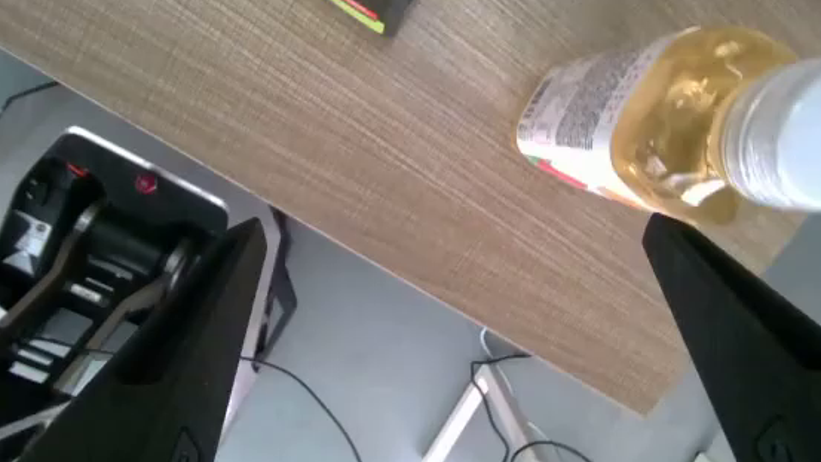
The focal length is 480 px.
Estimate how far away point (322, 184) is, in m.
0.279
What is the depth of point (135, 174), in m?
0.784
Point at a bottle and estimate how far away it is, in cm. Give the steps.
Position in the image: (698, 124)
Endpoints: (703, 28), (703, 220)
Size in the image = 220 - 28 = 192 px
Physical size: about 5.8 cm
Depth = focal length * physical size / size in the image = 480 * 5.8 / 192 = 14.5 cm
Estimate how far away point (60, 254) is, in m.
0.730
